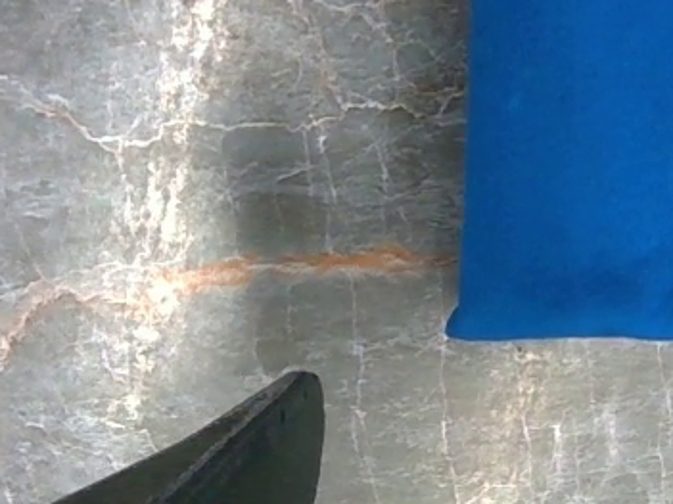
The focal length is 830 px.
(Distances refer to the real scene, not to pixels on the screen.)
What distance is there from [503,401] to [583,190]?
54 millimetres

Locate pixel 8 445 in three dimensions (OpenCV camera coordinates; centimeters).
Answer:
(-6.6, 4.1, 18.8)

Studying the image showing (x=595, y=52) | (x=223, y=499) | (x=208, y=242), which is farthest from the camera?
(x=208, y=242)

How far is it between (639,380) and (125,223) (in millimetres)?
117

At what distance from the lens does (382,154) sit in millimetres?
172

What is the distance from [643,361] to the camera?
0.183 meters

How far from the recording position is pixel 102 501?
0.312 ft

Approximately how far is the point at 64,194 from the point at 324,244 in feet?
0.165

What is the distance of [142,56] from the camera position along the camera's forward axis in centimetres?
16.9

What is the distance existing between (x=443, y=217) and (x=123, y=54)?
0.224ft

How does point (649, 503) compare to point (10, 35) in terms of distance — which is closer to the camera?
point (10, 35)

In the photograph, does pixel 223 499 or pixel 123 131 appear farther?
pixel 123 131

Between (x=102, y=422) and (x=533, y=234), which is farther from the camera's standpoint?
(x=102, y=422)

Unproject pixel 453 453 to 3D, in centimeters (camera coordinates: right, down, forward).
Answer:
(2.7, 4.7, 18.9)

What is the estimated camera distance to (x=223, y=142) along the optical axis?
6.79 inches

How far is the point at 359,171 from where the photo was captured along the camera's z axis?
0.569ft

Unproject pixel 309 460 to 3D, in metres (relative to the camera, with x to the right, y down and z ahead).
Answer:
(-0.004, 0.035, 0.142)

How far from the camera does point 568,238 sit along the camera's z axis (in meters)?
0.164

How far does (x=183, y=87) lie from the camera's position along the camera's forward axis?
17.0 cm

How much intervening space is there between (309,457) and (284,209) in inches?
2.15

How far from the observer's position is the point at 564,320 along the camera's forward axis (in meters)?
0.170

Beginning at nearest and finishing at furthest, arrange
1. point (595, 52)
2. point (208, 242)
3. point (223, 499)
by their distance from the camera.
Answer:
point (223, 499)
point (595, 52)
point (208, 242)
